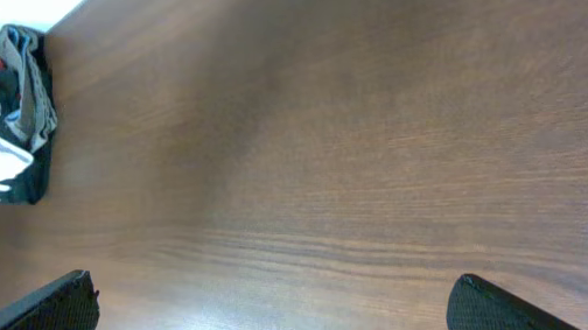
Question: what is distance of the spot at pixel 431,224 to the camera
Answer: 11.1 inches

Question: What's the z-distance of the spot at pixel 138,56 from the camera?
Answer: 20.5 inches

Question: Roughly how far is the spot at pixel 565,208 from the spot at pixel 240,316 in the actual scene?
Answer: 11.8 inches

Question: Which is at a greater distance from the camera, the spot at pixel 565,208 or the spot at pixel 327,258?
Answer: The spot at pixel 327,258

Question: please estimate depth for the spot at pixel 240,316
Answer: 15.5 inches

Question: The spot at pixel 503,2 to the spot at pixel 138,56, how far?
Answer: 17.7 inches

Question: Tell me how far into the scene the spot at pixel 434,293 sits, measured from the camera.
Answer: 11.0 inches

